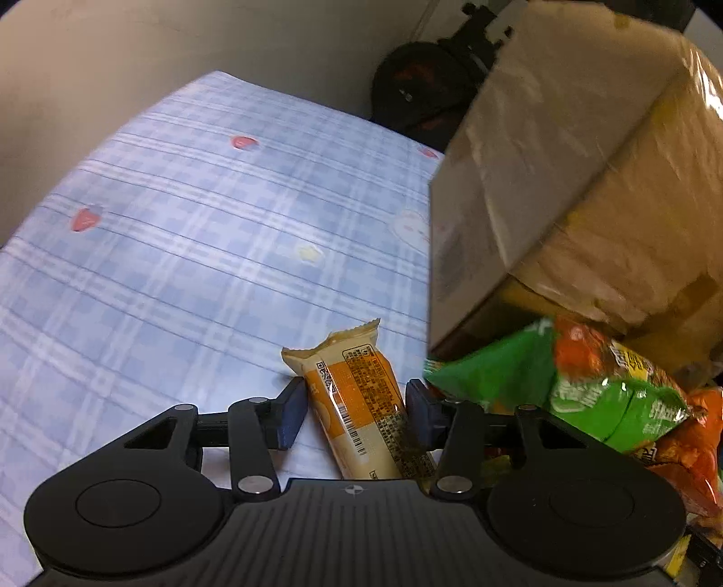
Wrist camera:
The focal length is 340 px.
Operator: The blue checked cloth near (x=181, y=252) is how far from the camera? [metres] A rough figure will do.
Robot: 0.21 metres
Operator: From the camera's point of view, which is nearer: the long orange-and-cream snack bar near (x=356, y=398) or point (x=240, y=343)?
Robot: the long orange-and-cream snack bar near (x=356, y=398)
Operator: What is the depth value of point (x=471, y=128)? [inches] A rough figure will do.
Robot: 10 inches
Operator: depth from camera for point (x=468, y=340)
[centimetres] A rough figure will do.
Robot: 19 centimetres
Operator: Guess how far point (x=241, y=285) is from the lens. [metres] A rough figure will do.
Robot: 0.21 metres
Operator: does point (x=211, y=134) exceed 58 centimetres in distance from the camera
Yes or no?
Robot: no
